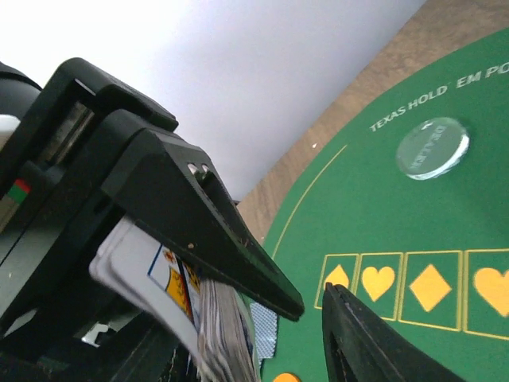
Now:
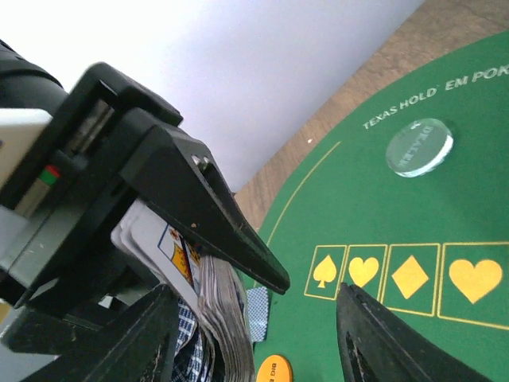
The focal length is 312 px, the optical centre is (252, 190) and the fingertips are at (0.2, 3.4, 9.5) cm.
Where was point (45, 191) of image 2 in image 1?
[14, 210]
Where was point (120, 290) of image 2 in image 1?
[111, 316]
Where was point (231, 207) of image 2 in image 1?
[234, 221]
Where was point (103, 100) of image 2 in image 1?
[81, 102]
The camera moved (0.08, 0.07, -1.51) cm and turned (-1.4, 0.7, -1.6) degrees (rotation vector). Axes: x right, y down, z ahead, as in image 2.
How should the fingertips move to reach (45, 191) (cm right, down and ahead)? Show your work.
Same point in image 1: (14, 210)
Lens distortion: small
Corrected for the turn = (14, 210) rotated by (1.4, -0.7, 1.6) degrees = (8, 196)
Shift in x = 8 - 45 = -37 px
Pixels from centre = 8 - 252 = -244 px
Depth = (focal length * move right - pixels from centre * move ahead) / shift = (312 * 0.08 - (-244) * (-1.51)) / (-37) = (24.96 - 368.44) / (-37) = -343.48 / (-37) = 9.3 cm
Right of the camera = (x - centre x) * depth / focal length = (45 - 252) * 9.3 / 312 = -6.2 cm
Down from the camera = (y - centre y) * depth / focal length = (191 - 190) * 9.3 / 312 = 0.0 cm
Offset = (right, down, depth) - fingertips = (-6.2, 0.0, 9.3) - (0.2, 3.4, 9.5) = (-6.4, -3.4, -0.2) cm
Between the fingers? no
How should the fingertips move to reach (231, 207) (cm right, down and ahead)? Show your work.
Same point in image 1: (234, 221)
Lens distortion: small
Corrected for the turn = (234, 221) rotated by (1.4, -0.7, 1.6) degrees = (229, 213)
Shift in y = 213 - 207 = 6 px, too small to triangulate
Depth by eye ~ 14.2 cm
Right of the camera = (x - centre x) * depth / focal length = (231 - 252) * 14.2 / 312 = -1.0 cm
Down from the camera = (y - centre y) * depth / focal length = (207 - 190) * 14.2 / 312 = 0.8 cm
Offset = (right, down, depth) - fingertips = (-1.0, 0.8, 14.2) - (0.2, 3.4, 9.5) = (-1.2, -2.6, 4.7) cm
Between the fingers? no
